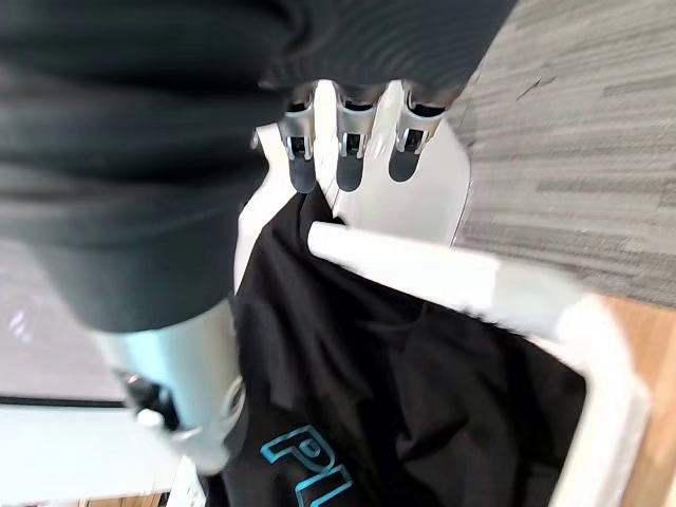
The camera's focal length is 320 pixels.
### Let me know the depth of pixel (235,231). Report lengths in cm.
6.9 cm.

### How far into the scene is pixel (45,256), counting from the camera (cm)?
5.4 cm.

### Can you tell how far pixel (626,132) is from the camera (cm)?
68.2 cm.

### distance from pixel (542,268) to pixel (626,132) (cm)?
78.6 cm.

